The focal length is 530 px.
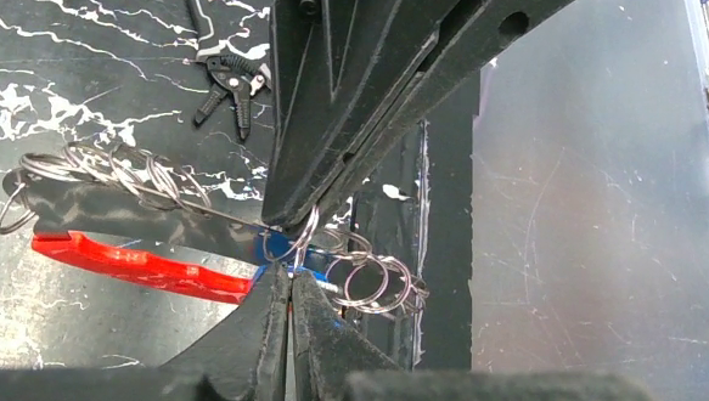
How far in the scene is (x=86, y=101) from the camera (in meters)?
0.378

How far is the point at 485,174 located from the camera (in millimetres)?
537

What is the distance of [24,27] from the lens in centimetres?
37.5

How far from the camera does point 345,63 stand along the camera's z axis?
14.7 cm

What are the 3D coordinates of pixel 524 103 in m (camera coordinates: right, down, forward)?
(0.185, -0.106, 0.603)

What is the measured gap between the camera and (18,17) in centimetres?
37.6

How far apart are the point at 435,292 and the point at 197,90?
10.35 inches

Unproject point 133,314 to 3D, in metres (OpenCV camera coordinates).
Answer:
(-0.150, 0.077, 0.340)

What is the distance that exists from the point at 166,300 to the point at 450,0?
295 millimetres

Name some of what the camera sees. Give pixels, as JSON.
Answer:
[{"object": "keys", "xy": [363, 278]}, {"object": "red keyring", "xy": [134, 265]}]

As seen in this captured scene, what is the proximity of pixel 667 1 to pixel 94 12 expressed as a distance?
80.8 centimetres

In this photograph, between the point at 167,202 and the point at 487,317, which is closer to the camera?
the point at 167,202

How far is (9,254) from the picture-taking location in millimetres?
317

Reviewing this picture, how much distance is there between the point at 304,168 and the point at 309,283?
0.033 metres

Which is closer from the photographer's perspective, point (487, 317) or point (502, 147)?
point (487, 317)

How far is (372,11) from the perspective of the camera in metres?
0.148

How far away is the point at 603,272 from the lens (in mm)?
564

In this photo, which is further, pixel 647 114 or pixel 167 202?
pixel 647 114
